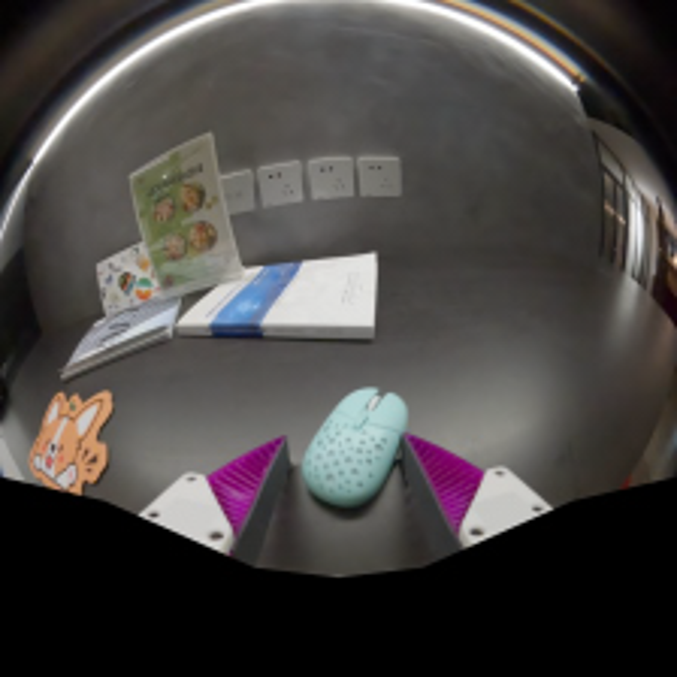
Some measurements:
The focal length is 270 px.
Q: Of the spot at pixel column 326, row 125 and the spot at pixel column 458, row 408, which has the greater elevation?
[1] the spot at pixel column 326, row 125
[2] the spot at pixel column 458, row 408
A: [1] the spot at pixel column 326, row 125
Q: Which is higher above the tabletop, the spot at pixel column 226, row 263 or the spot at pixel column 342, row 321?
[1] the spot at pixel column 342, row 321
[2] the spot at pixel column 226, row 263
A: [2] the spot at pixel column 226, row 263
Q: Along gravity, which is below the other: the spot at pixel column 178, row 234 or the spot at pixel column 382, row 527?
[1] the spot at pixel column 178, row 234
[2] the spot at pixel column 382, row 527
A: [2] the spot at pixel column 382, row 527
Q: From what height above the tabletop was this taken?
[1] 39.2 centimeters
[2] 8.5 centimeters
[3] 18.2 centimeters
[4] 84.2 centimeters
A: [3] 18.2 centimeters
